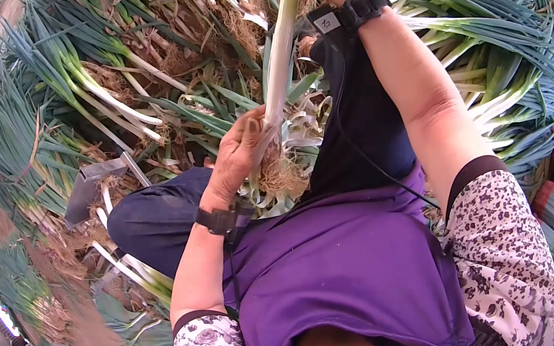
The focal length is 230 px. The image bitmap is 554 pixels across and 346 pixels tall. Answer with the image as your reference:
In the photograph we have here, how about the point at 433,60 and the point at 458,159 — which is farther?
the point at 433,60

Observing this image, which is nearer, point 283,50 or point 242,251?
point 283,50

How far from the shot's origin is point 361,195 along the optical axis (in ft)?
1.069

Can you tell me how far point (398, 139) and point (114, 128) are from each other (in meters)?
0.999

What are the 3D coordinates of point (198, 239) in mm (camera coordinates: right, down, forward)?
(-112, 98, 309)

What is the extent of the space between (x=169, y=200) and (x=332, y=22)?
437 millimetres

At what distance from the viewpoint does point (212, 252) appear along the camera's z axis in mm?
314

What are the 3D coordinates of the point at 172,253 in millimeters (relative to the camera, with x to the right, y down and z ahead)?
(-190, 151, 376)

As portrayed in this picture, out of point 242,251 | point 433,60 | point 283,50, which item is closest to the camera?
point 433,60

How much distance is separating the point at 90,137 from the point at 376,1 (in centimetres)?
105.5

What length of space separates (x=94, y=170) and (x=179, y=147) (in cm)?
33.5

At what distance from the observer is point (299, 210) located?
353 millimetres

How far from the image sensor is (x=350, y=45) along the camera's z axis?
0.257 metres

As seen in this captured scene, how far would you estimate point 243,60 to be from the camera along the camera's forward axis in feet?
2.104

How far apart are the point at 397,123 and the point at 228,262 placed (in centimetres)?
35.7

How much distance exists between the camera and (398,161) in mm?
310

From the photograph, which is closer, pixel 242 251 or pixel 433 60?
pixel 433 60

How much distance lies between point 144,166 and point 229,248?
2.185 ft

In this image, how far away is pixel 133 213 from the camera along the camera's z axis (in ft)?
1.230

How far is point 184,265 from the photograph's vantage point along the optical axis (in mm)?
305

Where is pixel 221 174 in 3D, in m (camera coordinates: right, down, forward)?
(-0.077, 0.002, 0.314)

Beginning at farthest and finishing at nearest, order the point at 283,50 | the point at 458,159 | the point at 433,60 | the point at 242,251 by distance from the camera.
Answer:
the point at 242,251, the point at 283,50, the point at 433,60, the point at 458,159

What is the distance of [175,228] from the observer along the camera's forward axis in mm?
394
